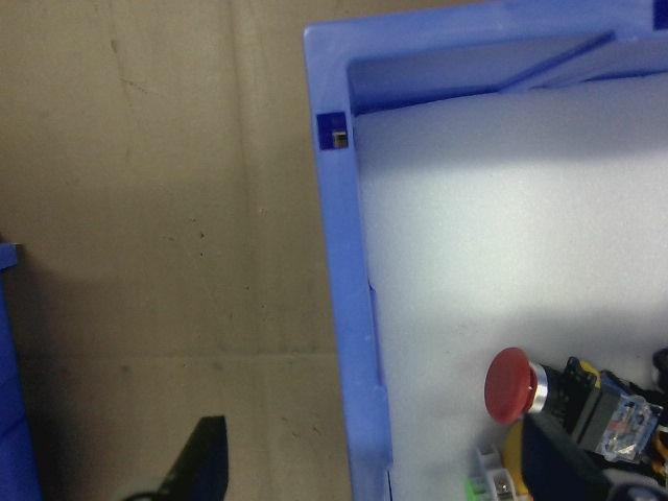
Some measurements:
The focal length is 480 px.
estimated depth of pixel (392,270): 25.7 centimeters
dist pixel (546,275) to pixel (463,451): 11.2 centimeters
camera proximity pixel (634,123) vs pixel (463,451): Pixel (634,123)
pixel (279,429) to pixel (357,381) straight line: 16.7 centimeters
pixel (279,429) distance from viewpoint: 30.2 centimeters
